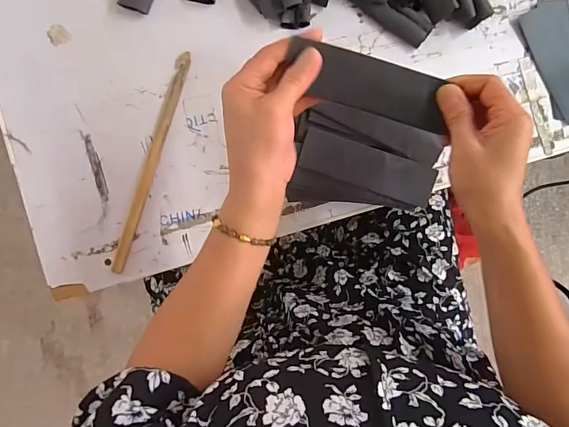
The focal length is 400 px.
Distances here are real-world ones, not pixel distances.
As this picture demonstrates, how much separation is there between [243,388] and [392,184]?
26.3cm

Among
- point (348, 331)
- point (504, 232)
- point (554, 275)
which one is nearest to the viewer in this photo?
point (504, 232)

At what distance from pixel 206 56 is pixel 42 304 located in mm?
1169

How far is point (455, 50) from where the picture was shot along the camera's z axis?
478 millimetres

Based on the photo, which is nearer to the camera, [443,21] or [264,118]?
[264,118]

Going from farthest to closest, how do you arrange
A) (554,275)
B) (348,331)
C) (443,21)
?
(554,275)
(443,21)
(348,331)

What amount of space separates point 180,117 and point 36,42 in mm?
186

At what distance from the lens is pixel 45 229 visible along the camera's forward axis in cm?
49.0

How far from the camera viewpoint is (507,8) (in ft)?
1.563

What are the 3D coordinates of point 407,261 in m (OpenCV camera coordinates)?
(0.177, 0.068, 0.557)

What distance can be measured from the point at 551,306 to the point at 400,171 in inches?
7.59

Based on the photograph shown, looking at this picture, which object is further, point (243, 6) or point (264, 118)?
point (243, 6)

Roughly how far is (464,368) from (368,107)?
0.287m

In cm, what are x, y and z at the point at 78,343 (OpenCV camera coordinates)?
(-62.2, 39.3, 127.8)

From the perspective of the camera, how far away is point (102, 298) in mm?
1271

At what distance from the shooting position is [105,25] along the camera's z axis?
1.604ft

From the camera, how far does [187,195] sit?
1.599 ft

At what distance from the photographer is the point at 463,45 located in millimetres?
477

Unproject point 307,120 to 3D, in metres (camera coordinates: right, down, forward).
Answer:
(0.026, -0.103, 0.439)

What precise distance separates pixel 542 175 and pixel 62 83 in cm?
131.8

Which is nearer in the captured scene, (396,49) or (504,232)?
(504,232)

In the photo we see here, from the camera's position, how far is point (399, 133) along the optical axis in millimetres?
428

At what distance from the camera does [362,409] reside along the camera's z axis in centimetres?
26.1
